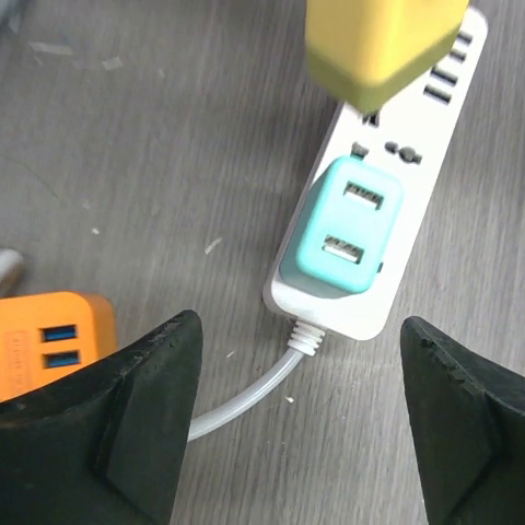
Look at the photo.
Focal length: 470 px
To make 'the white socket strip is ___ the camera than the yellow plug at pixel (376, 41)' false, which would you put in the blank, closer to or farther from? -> closer to
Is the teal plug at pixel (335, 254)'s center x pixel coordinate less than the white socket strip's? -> yes
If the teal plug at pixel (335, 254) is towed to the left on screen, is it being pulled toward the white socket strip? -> no
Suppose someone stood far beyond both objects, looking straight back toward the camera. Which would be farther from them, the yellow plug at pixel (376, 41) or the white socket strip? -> the yellow plug
